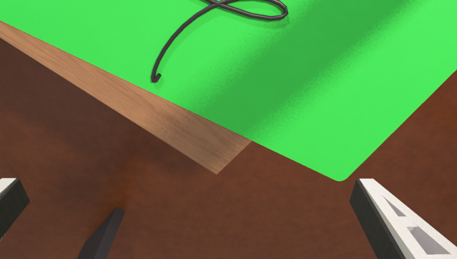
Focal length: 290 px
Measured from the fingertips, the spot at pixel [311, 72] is 31.9 centimetres away.
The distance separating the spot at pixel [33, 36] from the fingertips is 36.4 centimetres.
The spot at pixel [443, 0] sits 38.2 centimetres from the gripper's fingertips.
